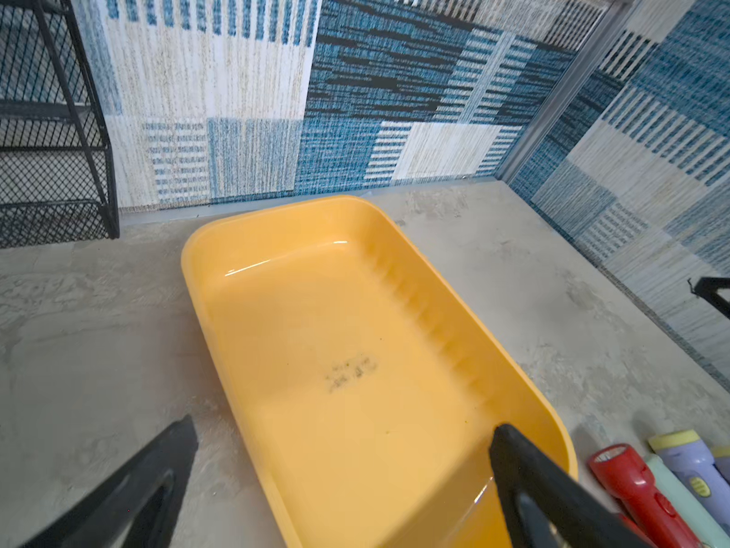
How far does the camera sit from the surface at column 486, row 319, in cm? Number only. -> 43.4
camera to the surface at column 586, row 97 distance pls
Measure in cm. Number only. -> 65.3
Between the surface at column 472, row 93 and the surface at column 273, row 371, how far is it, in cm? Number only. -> 52.0
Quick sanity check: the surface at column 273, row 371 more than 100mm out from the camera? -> yes
